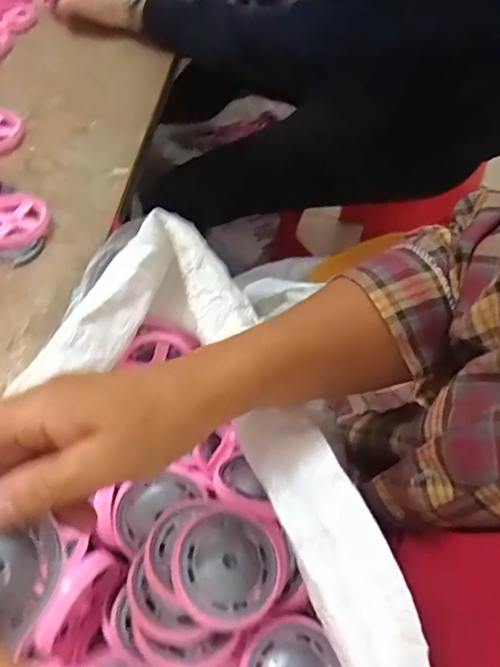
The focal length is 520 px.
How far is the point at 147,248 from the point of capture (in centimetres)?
40.0

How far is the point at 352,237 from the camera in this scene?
1.481 m

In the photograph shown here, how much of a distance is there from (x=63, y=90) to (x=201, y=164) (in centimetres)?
29.9

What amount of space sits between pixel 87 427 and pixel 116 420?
1.2 cm

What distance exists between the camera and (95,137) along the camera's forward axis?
1.912 feet

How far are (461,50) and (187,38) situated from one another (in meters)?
0.375

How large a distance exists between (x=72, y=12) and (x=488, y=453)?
0.751m

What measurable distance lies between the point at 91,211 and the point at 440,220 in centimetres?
85.1

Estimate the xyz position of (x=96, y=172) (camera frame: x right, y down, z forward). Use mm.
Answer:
(-163, -171, 548)

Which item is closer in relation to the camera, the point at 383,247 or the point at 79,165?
the point at 79,165

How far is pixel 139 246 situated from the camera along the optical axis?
403 millimetres

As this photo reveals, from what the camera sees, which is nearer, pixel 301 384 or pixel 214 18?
pixel 301 384

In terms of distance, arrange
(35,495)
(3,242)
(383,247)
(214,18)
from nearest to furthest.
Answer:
1. (35,495)
2. (3,242)
3. (214,18)
4. (383,247)

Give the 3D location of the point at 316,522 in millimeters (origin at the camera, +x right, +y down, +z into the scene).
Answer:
(34, 95, 272)

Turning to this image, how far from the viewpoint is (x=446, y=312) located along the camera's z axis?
0.316 metres

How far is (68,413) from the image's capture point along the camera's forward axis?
23.4 centimetres

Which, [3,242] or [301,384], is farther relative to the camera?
[3,242]

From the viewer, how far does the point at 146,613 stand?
12.40 inches

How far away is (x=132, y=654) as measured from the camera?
314 mm

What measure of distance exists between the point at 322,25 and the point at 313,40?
0.022m

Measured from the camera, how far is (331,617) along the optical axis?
0.252 meters

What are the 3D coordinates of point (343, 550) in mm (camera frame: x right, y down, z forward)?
(46, 105, 262)

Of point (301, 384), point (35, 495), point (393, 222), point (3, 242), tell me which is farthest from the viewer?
point (393, 222)
